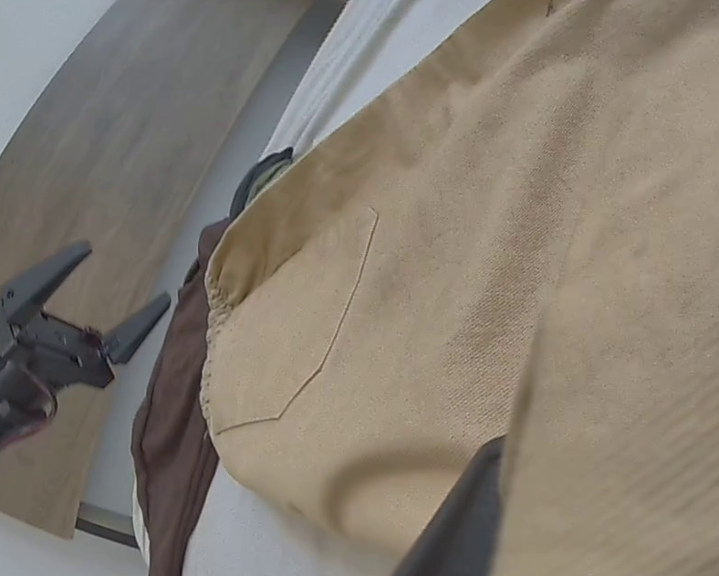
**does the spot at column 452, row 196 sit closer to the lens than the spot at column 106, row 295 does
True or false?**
true

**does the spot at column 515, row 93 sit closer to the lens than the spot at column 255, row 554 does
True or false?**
true

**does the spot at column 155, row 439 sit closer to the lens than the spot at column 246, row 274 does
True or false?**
false

